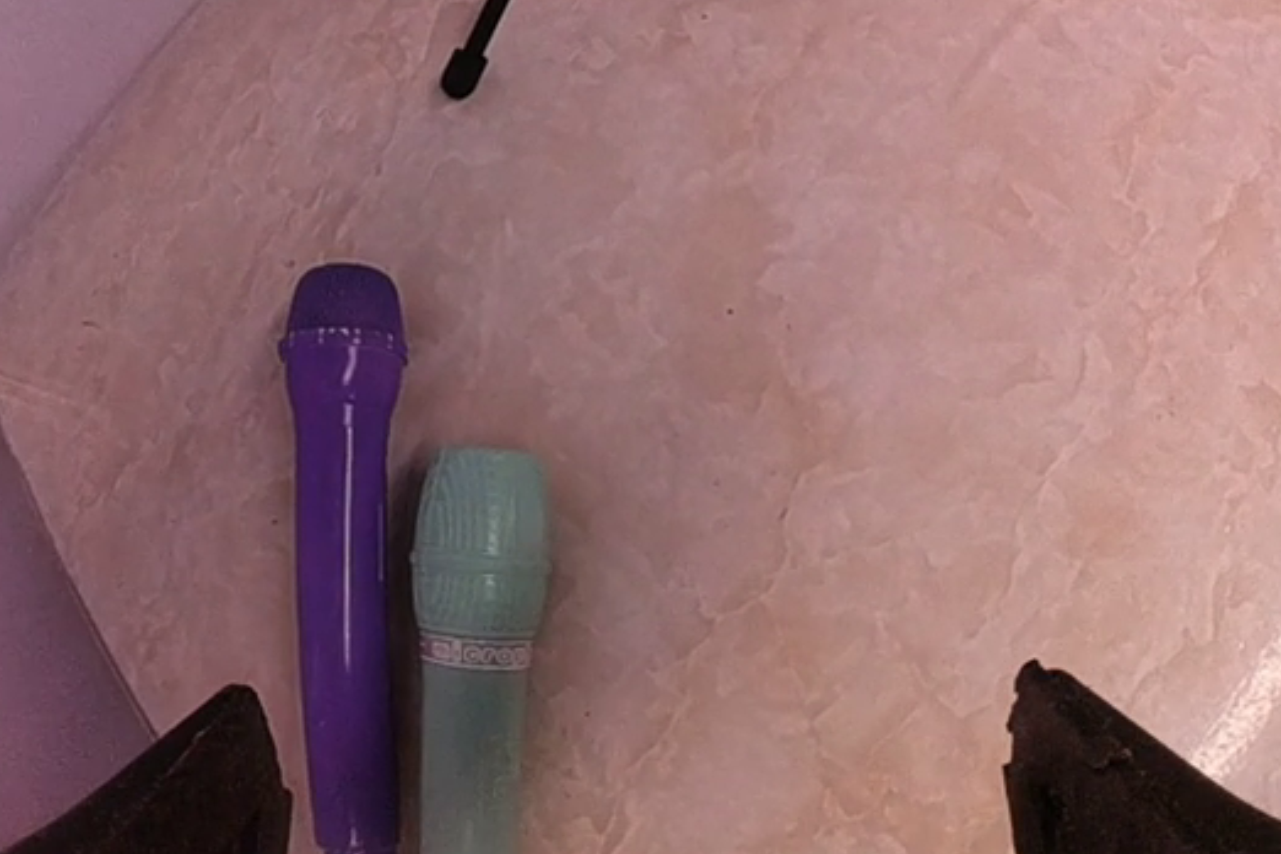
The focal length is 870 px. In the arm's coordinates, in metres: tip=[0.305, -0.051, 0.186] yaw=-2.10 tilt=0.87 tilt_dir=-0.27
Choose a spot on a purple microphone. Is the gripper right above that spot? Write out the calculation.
Purple microphone: pixel (344, 553)
Spot straight below the gripper: (810, 665)
Offset right in the image ≈ -0.149 m
Offset up in the image ≈ 0.038 m
Image right, in the arm's axes = (cos(yaw), sin(yaw)) = (cos(-2.10), sin(-2.10)) = (-0.505, -0.863)
Image up, in the arm's axes = (-sin(yaw), cos(yaw)) = (0.863, -0.505)
Move = offset right × image right + offset up × image up = -0.149 × (-0.505, -0.863) + 0.038 × (0.863, -0.505) = (0.108, 0.109) m
New position = tip + move = (0.305, -0.051) + (0.108, 0.109) = (0.413, 0.058) m
Distance to move = √(0.108² + 0.109²) = 0.153 m
Lined up (within 0.02 m)? 0.153 ≥ 0.02, so no
